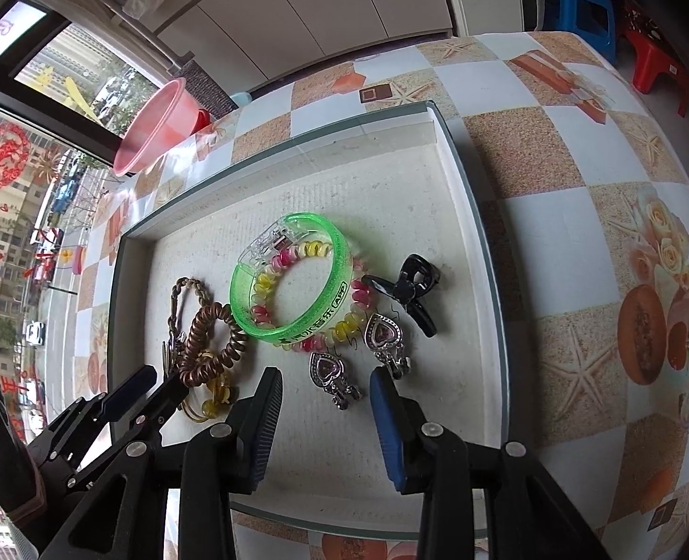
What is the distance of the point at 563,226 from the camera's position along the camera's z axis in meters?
0.121

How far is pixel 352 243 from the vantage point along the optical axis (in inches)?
6.33

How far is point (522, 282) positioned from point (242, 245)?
6.86 inches

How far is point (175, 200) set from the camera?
194 millimetres

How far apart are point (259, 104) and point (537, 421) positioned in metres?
0.334

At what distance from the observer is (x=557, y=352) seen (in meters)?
0.110

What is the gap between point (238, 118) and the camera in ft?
0.829

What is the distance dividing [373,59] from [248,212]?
0.602 feet

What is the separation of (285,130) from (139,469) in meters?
0.240

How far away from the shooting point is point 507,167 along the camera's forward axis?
140 mm

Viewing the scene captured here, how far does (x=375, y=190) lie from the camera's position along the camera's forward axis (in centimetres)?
16.5

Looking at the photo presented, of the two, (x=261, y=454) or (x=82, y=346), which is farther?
(x=82, y=346)

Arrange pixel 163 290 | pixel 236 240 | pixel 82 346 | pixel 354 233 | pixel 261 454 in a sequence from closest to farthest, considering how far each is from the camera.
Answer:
pixel 261 454
pixel 354 233
pixel 236 240
pixel 163 290
pixel 82 346

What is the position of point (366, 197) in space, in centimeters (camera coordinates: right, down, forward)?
(1.3, -4.9, 16.6)

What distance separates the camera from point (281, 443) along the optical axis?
0.144 meters

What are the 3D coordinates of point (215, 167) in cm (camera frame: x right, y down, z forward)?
(-11.9, -10.9, 23.9)

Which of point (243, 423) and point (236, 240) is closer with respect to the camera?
point (243, 423)

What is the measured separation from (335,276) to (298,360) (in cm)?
5.5

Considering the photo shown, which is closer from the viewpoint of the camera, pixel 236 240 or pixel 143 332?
pixel 236 240

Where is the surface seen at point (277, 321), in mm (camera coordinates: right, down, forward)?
(-39, 24, 163)

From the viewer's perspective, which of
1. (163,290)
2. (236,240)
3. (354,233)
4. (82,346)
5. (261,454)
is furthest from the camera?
(82,346)

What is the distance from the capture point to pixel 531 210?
13.0cm

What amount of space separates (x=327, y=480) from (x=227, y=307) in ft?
0.386
